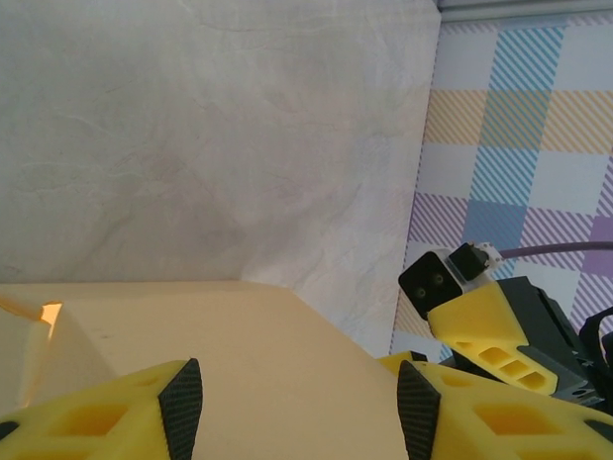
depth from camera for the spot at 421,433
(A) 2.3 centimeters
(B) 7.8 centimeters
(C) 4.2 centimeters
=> (B) 7.8 centimeters
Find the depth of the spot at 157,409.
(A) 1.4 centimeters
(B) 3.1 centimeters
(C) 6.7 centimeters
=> (C) 6.7 centimeters
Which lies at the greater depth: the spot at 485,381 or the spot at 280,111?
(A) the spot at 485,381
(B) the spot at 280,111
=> (B) the spot at 280,111
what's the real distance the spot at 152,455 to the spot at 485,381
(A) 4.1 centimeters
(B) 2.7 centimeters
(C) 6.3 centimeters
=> (C) 6.3 centimeters
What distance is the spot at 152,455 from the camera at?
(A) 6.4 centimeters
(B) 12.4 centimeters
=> (A) 6.4 centimeters
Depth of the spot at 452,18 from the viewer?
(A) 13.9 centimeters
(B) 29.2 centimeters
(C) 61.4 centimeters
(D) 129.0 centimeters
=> (C) 61.4 centimeters
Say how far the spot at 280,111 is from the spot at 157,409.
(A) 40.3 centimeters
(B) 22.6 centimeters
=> (B) 22.6 centimeters
